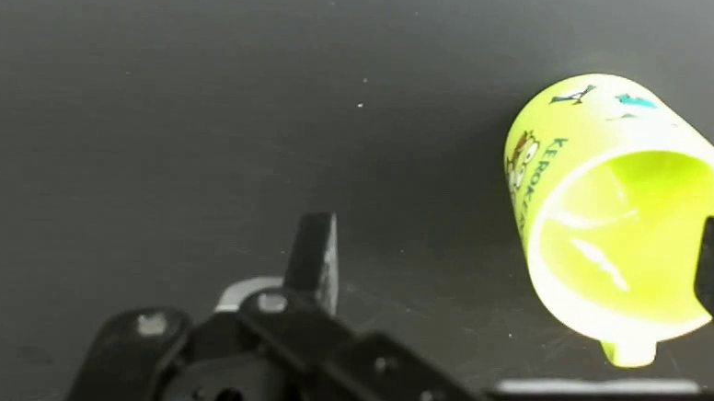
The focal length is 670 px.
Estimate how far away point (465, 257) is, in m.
0.37
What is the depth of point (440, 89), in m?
0.33
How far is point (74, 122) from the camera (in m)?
0.35
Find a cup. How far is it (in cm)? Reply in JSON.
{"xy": [617, 176], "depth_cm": 32.7}
